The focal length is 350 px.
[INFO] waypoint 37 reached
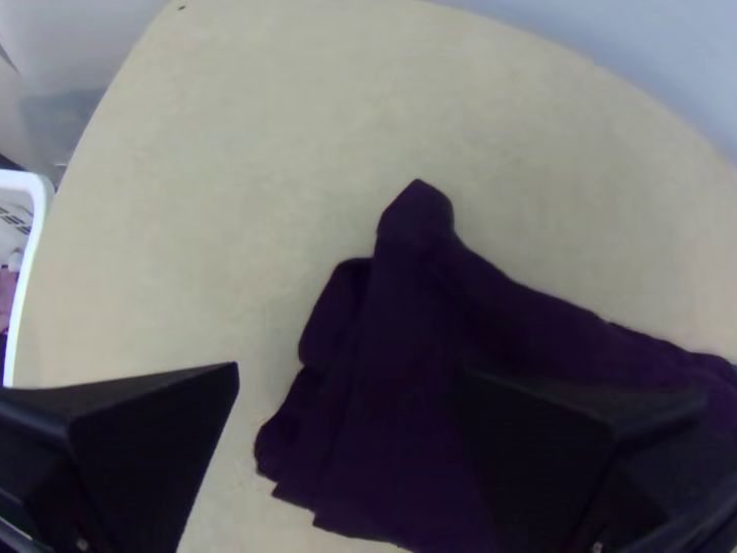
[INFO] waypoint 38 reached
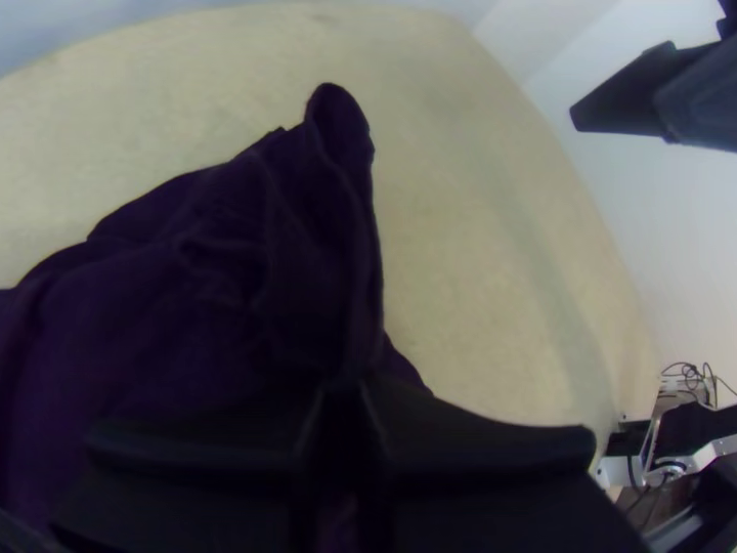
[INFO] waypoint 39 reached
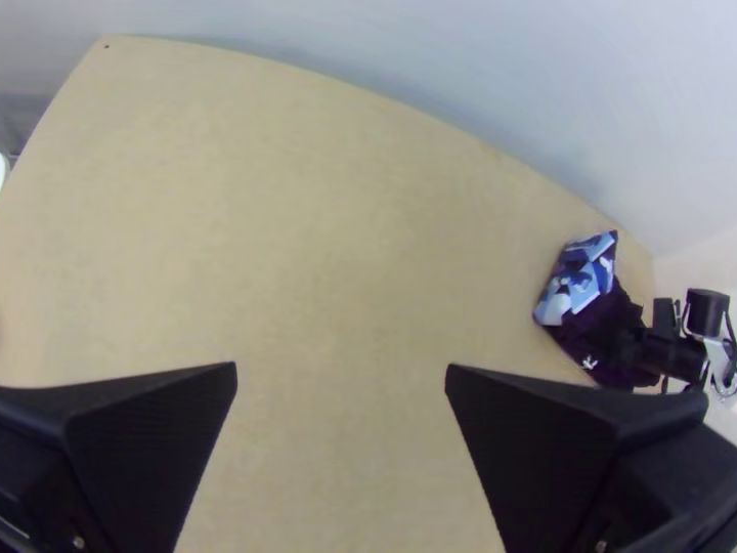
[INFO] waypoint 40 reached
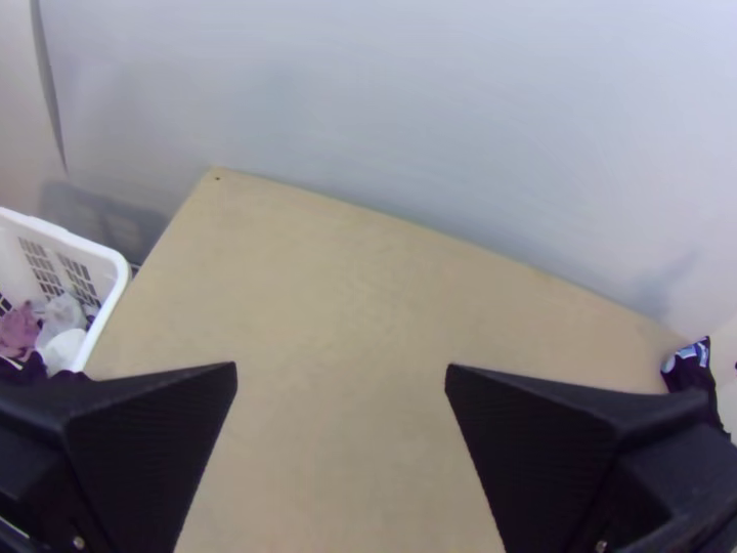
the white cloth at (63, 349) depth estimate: 385 millimetres
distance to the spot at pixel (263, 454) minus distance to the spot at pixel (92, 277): -102 millimetres
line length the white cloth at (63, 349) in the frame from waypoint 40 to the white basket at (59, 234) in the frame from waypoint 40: 180 millimetres
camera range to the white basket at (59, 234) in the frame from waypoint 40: 371 millimetres
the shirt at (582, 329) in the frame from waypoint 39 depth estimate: 417 millimetres
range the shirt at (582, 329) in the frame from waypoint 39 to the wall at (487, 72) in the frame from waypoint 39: 372 millimetres
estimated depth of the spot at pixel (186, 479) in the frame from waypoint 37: 68 millimetres
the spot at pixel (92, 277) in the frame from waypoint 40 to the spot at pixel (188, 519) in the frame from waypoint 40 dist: 377 millimetres
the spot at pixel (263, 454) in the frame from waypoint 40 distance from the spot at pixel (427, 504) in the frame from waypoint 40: 182 millimetres
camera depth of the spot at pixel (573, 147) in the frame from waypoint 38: 522 millimetres
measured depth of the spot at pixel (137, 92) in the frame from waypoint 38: 203 millimetres
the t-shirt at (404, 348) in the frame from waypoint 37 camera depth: 130 millimetres
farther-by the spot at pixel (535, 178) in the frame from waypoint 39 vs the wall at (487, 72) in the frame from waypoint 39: 127 millimetres
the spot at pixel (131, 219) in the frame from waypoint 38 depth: 164 millimetres
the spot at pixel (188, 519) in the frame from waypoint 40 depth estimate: 244 millimetres
